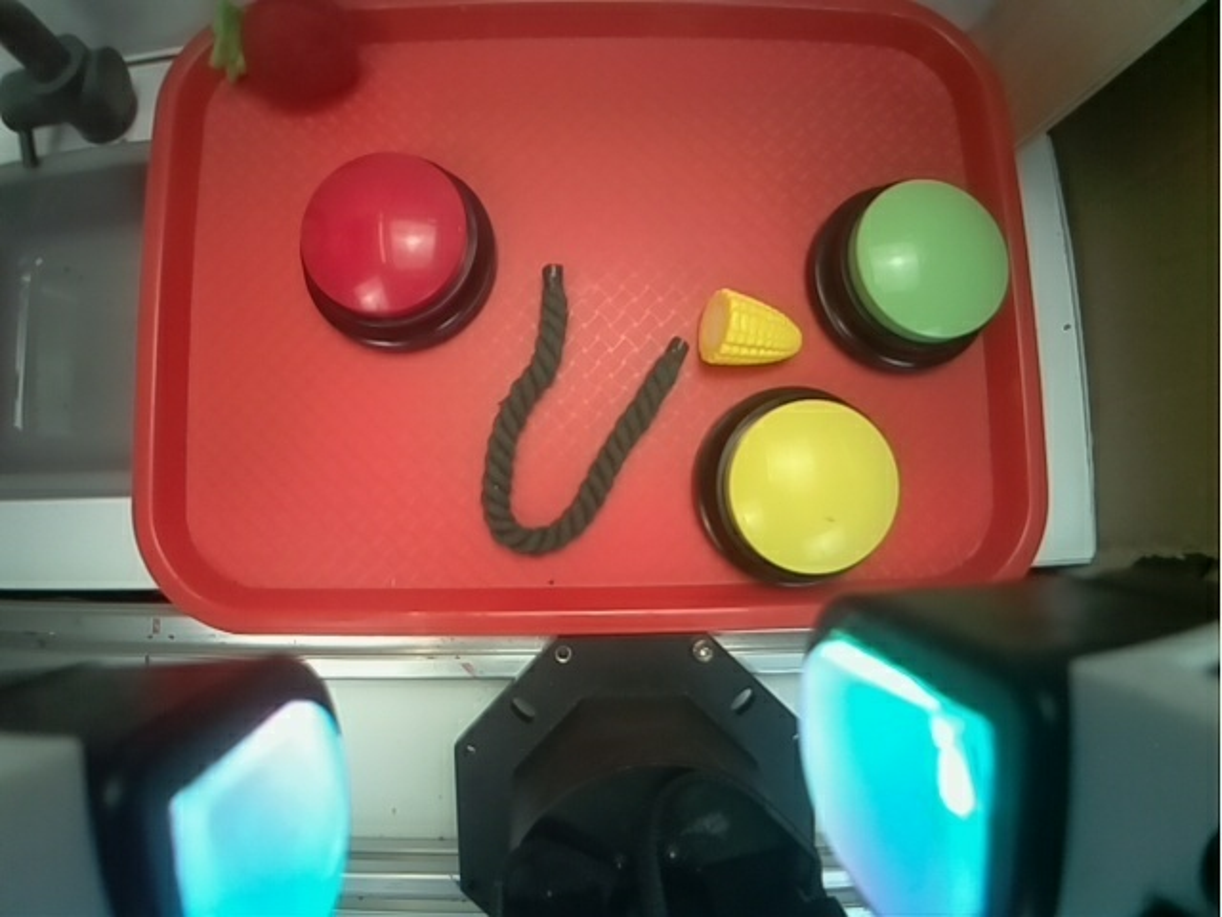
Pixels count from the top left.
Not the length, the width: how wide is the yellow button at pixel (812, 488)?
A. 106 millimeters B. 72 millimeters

B

